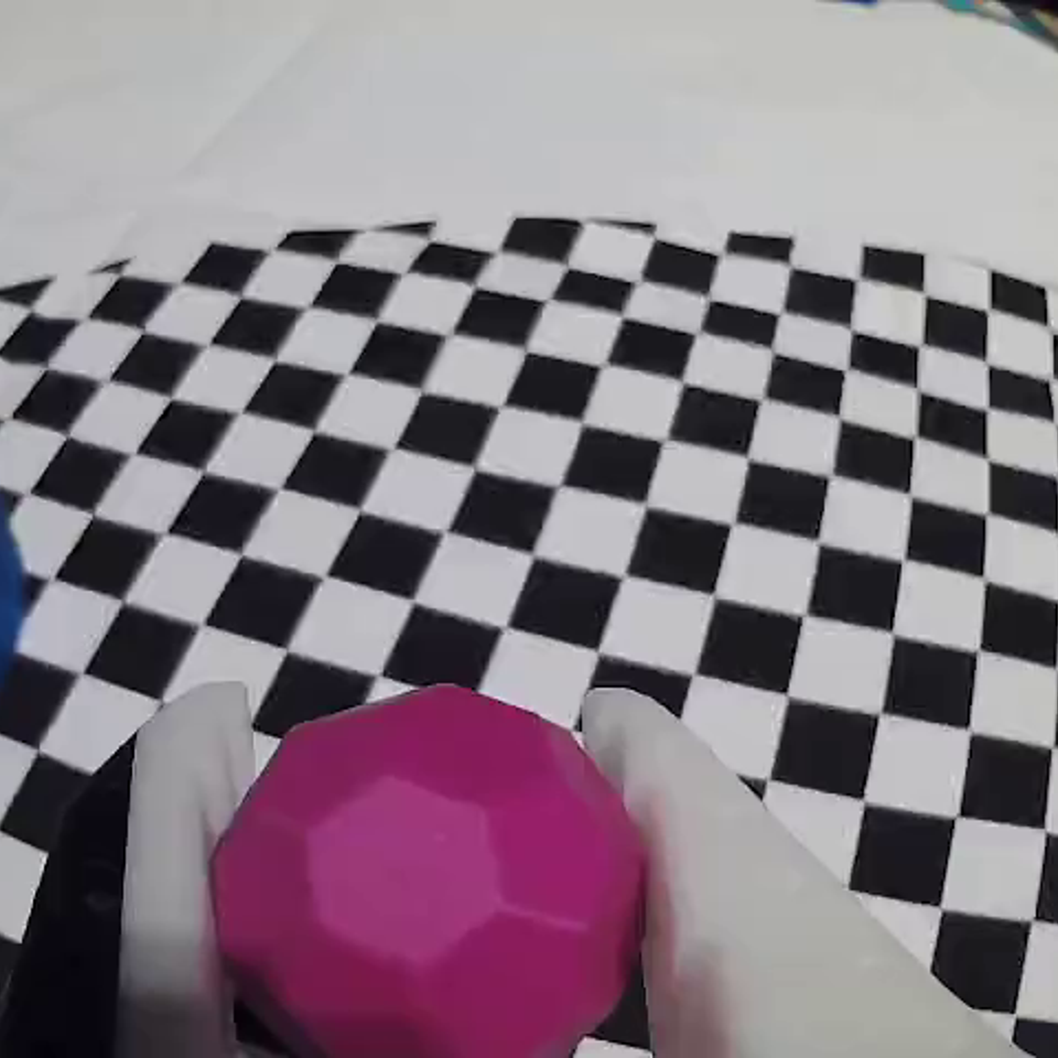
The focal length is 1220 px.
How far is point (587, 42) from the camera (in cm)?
41.1
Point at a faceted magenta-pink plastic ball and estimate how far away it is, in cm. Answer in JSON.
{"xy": [430, 860], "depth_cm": 8.2}
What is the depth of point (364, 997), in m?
0.08
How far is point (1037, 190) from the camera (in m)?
0.35
